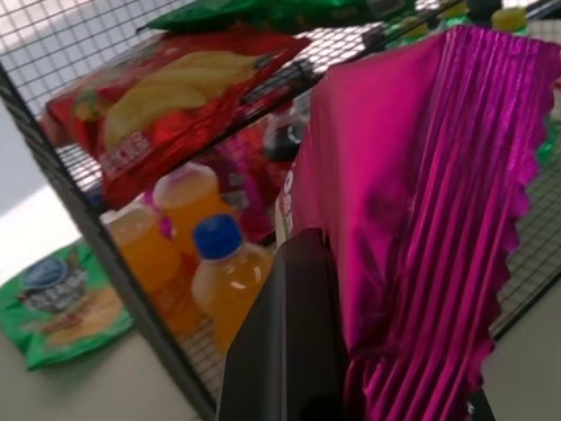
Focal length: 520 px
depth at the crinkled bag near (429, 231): 6.2 centimetres
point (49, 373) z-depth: 49.2 centimetres
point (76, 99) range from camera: 28.8 centimetres
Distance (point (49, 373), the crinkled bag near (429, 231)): 51.6 centimetres
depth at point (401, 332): 6.1 centimetres
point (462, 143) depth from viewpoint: 6.2 centimetres
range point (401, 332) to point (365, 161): 2.2 centimetres
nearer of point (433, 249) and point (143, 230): Point (433, 249)
